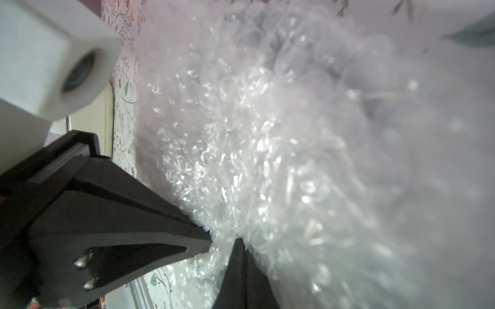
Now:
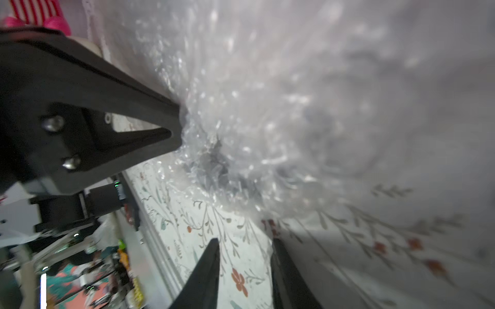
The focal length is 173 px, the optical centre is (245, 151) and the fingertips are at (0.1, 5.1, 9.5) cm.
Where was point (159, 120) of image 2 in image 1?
[183, 242]
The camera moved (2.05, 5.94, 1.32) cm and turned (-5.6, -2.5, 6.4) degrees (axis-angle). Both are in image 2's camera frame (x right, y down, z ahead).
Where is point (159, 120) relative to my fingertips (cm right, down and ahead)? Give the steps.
In image 1: (183, 242)
Lens distortion: small
Corrected for the turn = (183, 242) rotated by (5.6, 2.5, -6.4) degrees = (203, 226)
Disparity in y = 226 - 120 = 106 px
Pixels from centre = 226 - 151 = 75 px
Depth = (focal length × move down - pixels from centre × move ahead) / disparity = (173 × 5.94 - 75 × 1.32) / 106 = (1027.62 - 99) / 106 = 928.62 / 106 = 8.8 cm
Right of the camera ≈ -4.4 cm
Down from the camera ≈ -1.4 cm
Offset = (right, down, depth) - fingertips = (-4.4, -1.4, 8.8) - (0.1, 5.1, 9.5) = (-4.5, -6.5, -0.7) cm
Between the fingers? no
